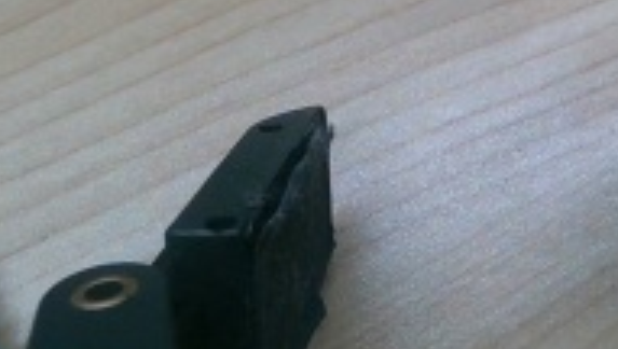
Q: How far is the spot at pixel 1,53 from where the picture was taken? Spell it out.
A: One hundred thirty-seven millimetres.
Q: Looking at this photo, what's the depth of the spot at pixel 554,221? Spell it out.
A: One hundred five millimetres.
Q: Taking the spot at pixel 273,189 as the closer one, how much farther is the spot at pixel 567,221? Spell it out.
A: Twenty-seven millimetres.
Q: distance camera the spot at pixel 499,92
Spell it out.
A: One hundred seventeen millimetres.
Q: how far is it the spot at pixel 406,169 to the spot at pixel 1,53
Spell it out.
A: Seventy-seven millimetres.
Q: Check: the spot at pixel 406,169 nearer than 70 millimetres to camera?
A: No.
